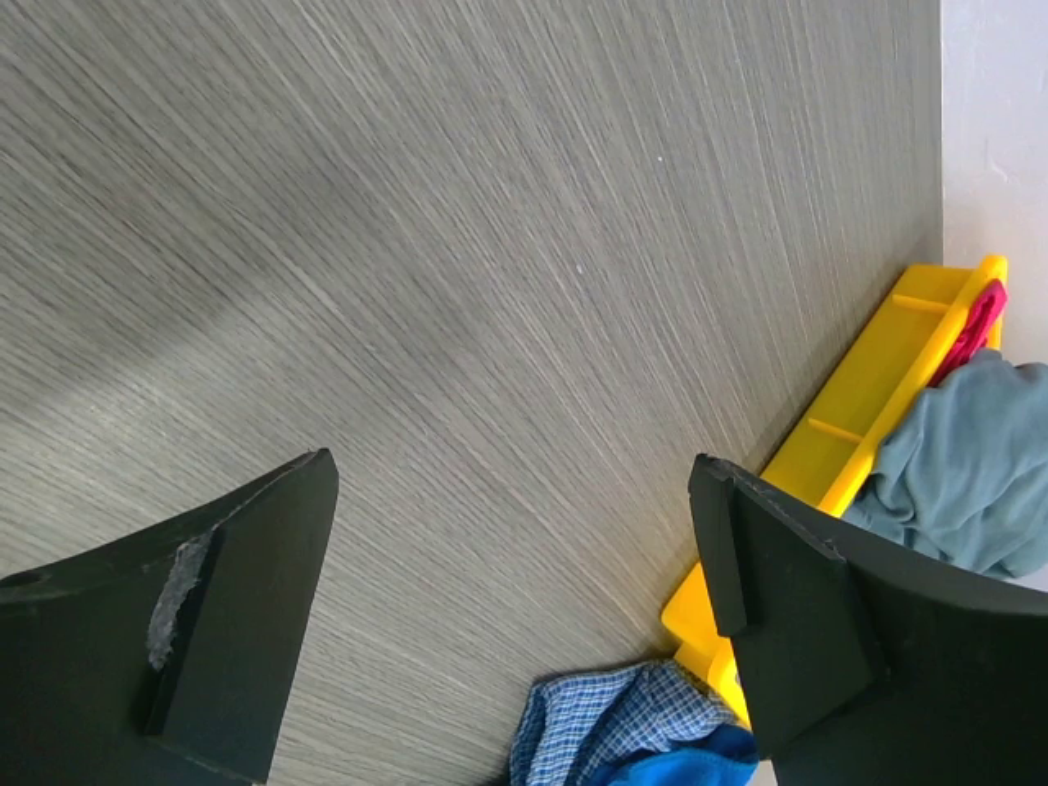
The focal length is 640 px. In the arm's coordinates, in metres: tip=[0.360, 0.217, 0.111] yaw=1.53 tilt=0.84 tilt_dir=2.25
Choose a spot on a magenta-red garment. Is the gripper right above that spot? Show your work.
Magenta-red garment: at (988, 307)
Where the gripper would land: (338, 370)
Offset right in the picture ≈ 0.434 m
Offset up in the picture ≈ -0.026 m (as if seen from straight overhead; perspective puts the point's pixel above the landing spot)
Picture right, in the arm's axes = (cos(yaw), sin(yaw)) = (cos(1.53), sin(1.53)) = (0.041, 0.999)
Picture up, in the arm's axes = (-sin(yaw), cos(yaw)) = (-0.999, 0.041)
Move = offset right * picture right + offset up * picture up = 0.434 * (0.041, 0.999) + (-0.026) * (-0.999, 0.041) = (0.044, 0.432) m
New position = tip + move = (0.360, 0.217) + (0.044, 0.432) = (0.404, 0.649) m
Distance to move = sqrt(0.044^2 + 0.432^2) = 0.434 m
Lined up (within 0.02 m)? 0.434 >= 0.02, so no
